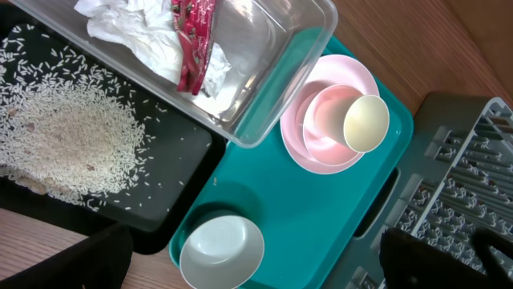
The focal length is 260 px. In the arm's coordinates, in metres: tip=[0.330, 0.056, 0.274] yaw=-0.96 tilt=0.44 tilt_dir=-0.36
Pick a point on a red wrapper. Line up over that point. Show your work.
Red wrapper: at (193, 11)
Spot straight below the gripper: (180, 128)
Gap right in the picture ≈ 0.014 m
Gap up in the picture ≈ 0.135 m
Picture right, in the arm's axes = (cos(yaw), sin(yaw)) = (cos(-0.96), sin(-0.96)) = (0.574, -0.819)
Picture up, in the arm's axes = (-sin(yaw), cos(yaw)) = (0.819, 0.574)
Move = gap right × picture right + gap up × picture up = 0.014 × (0.574, -0.819) + 0.135 × (0.819, 0.574) = (0.119, 0.066) m
Target = tip + move = (0.330, 0.056) + (0.119, 0.066) = (0.449, 0.122) m
Length of the move = √(0.119² + 0.066²) = 0.136 m
Lined up to begin with (within 0.02 m)? 0.136 ≥ 0.02, so no
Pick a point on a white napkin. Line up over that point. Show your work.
White napkin: at (131, 23)
Spot straight below the gripper: (180, 128)
Gap right in the picture ≈ -0.050 m
Gap up in the picture ≈ 0.120 m
Picture right, in the arm's axes = (cos(yaw), sin(yaw)) = (cos(-0.96), sin(-0.96)) = (0.574, -0.819)
Picture up, in the arm's axes = (-sin(yaw), cos(yaw)) = (0.819, 0.574)
Move = gap right × picture right + gap up × picture up = -0.050 × (0.574, -0.819) + 0.120 × (0.819, 0.574) = (0.070, 0.110) m
Target = tip + move = (0.330, 0.056) + (0.070, 0.110) = (0.400, 0.166) m
Length of the move = √(0.070² + 0.110²) = 0.130 m
Lined up to begin with (within 0.02 m)? 0.130 ≥ 0.02, so no
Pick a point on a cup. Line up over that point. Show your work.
Cup: at (221, 255)
Spot straight below the gripper: (180, 128)
Gap right in the picture ≈ 0.051 m
Gap up in the picture ≈ -0.201 m
Picture right, in the arm's axes = (cos(yaw), sin(yaw)) = (cos(-0.96), sin(-0.96)) = (0.574, -0.819)
Picture up, in the arm's axes = (-sin(yaw), cos(yaw)) = (0.819, 0.574)
Move = gap right × picture right + gap up × picture up = 0.051 × (0.574, -0.819) + (-0.201) × (0.819, 0.574) = (-0.135, -0.157) m
Target = tip + move = (0.330, 0.056) + (-0.135, -0.157) = (0.195, -0.101) m
Length of the move = √((-0.135)² + (-0.157)²) = 0.207 m
Lined up to begin with (within 0.02 m)? 0.207 ≥ 0.02, so no
